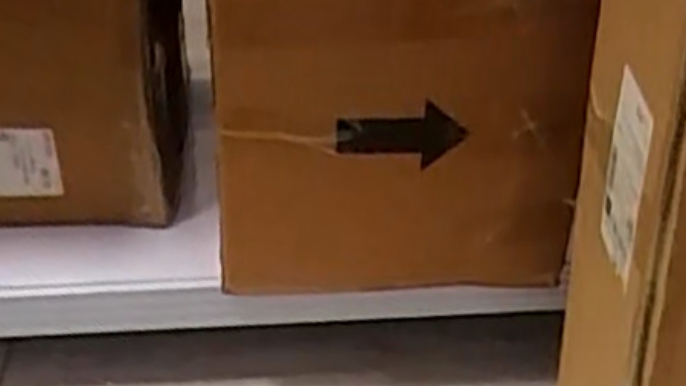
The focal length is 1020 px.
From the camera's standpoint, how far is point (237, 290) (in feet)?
3.025

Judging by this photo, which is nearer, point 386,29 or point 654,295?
point 654,295

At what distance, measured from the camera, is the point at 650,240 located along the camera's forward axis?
23.64 inches

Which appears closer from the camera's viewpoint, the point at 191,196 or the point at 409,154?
the point at 409,154

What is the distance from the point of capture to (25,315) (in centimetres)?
94.5

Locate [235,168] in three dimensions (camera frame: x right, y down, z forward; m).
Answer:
(-0.090, -0.020, 0.864)

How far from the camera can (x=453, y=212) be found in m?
0.861

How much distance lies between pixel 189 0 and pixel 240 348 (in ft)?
1.931

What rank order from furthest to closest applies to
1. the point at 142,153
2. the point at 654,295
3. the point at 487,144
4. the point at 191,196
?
1. the point at 191,196
2. the point at 142,153
3. the point at 487,144
4. the point at 654,295

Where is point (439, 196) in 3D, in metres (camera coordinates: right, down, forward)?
(0.081, 0.003, 0.848)

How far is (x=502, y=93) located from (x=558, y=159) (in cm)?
8.6

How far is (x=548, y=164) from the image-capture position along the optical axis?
854 mm

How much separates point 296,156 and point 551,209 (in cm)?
22.4

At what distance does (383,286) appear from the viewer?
0.909m

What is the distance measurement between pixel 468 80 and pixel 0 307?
48.0 cm

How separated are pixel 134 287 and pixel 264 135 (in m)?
0.209

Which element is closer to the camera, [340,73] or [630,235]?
[630,235]

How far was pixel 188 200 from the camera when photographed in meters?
1.242

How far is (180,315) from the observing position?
940 millimetres

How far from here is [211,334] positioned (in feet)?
3.240

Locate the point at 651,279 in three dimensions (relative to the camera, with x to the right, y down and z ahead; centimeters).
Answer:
(18.3, 5.1, 59.8)

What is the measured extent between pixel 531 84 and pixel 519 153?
5.9 cm

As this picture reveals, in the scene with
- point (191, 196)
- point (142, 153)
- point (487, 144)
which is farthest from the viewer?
point (191, 196)
